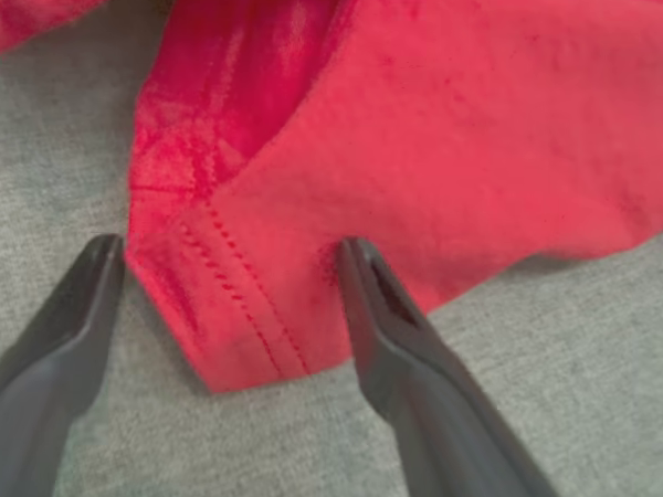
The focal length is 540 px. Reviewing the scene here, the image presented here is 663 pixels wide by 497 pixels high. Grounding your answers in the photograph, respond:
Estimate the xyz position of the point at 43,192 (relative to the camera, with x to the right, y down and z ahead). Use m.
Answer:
(-0.057, -0.011, 0.099)

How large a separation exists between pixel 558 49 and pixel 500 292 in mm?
58

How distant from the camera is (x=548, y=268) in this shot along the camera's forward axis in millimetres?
154

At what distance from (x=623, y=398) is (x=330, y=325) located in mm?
84

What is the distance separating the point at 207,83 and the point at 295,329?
0.056m

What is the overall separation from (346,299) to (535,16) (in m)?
0.081

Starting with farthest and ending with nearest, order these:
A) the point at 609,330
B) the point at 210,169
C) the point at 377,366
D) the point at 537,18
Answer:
1. the point at 609,330
2. the point at 537,18
3. the point at 210,169
4. the point at 377,366

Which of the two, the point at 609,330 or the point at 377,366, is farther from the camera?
the point at 609,330

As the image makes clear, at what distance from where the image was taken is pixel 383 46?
11.1 centimetres

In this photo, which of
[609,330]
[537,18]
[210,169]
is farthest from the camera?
[609,330]

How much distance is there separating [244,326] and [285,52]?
0.192ft

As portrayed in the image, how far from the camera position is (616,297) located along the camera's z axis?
0.531ft

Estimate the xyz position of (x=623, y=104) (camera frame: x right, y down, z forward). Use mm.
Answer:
(70, -36, 147)

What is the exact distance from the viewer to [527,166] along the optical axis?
0.131 meters

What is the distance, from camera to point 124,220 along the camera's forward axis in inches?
4.10

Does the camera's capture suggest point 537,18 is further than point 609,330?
No

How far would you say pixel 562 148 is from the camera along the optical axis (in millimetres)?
137

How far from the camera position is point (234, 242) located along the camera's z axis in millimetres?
98

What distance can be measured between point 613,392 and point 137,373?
4.59 inches

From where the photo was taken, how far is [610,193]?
0.147 metres

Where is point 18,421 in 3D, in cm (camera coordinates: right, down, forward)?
(-3.8, 2.1, 6.1)

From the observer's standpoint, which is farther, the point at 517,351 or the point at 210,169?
the point at 517,351

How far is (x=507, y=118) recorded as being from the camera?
128 mm
